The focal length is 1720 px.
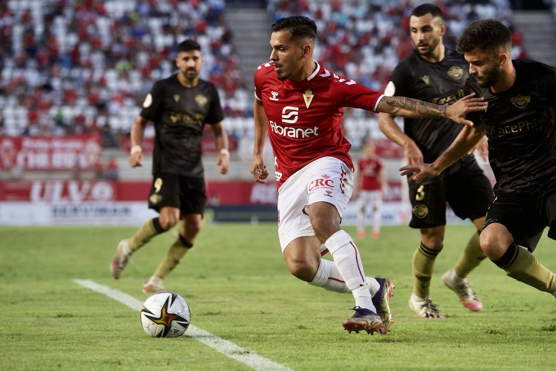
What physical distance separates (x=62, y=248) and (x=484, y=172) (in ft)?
66.5

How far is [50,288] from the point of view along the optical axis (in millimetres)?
20177

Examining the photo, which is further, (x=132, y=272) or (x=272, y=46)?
(x=132, y=272)

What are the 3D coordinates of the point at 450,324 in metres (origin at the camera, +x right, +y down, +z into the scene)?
(1.40, 1.13, 13.89)

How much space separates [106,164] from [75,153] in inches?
46.9

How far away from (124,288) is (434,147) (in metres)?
5.91

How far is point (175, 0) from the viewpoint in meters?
78.7

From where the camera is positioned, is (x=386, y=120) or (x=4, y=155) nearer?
(x=386, y=120)

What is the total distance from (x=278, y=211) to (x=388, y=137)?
199cm

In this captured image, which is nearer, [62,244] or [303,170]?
[303,170]

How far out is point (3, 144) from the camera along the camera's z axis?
184 feet

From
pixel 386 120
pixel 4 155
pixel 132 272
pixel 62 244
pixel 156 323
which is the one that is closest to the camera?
pixel 156 323

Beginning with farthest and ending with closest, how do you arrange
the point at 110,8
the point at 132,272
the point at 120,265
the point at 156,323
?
1. the point at 110,8
2. the point at 132,272
3. the point at 120,265
4. the point at 156,323

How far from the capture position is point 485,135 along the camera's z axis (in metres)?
12.4

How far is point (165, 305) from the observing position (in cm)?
1256

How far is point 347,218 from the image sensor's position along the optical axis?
193 feet

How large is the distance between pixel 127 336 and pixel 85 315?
2.53 m

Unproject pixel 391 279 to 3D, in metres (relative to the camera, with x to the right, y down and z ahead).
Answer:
(1.48, 1.23, 22.38)

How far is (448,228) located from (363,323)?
4247cm

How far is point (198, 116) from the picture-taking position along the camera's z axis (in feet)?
64.5

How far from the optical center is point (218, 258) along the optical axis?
29.9 m

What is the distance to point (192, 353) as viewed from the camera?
11.0 meters

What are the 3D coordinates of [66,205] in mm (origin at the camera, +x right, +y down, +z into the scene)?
(-6819, 649, 55432)
